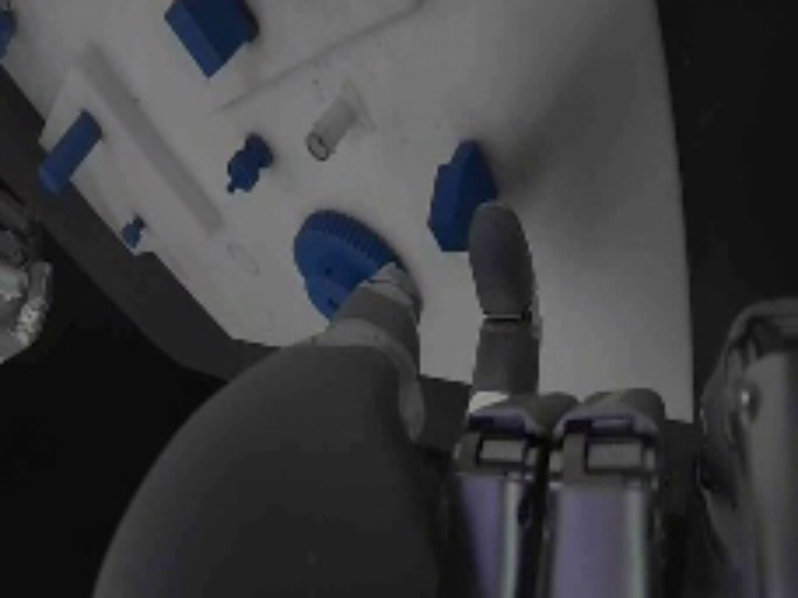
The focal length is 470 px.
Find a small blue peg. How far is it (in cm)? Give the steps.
Pixel: (460, 190)
Edges: (434, 241), (486, 150)
Size in pixels = √((486 − 434)² + (241 − 150)²) = 105 px
Real size ≈ 2.8 cm
Distance from the camera = focal length × real size / size in pixels = 470 × 2.8 / 105 = 12.5 cm
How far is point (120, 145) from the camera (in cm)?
20.8
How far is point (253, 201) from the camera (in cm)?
21.4
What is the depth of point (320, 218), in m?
0.189
